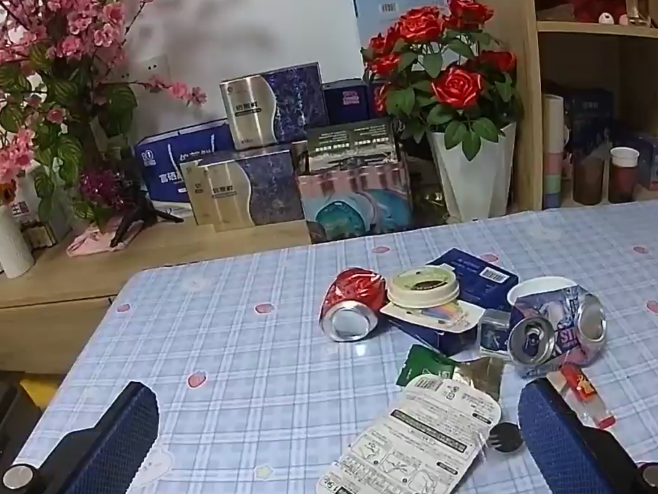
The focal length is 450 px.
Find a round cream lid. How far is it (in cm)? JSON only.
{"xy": [423, 286], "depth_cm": 51.2}
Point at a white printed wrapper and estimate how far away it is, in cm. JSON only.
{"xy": [408, 462], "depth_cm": 36.8}
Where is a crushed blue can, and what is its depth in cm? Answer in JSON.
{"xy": [553, 328], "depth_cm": 42.6}
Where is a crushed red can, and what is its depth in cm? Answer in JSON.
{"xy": [352, 307], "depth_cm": 52.4}
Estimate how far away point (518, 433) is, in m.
0.35
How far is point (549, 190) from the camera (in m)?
0.81
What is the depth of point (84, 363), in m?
0.59
